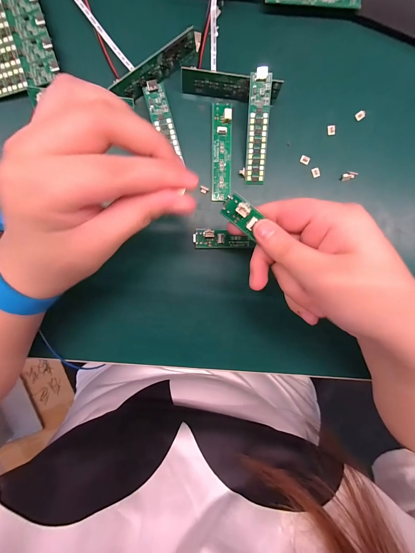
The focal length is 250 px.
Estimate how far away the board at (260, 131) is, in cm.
21.5
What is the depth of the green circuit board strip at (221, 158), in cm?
22.2
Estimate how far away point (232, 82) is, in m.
0.211
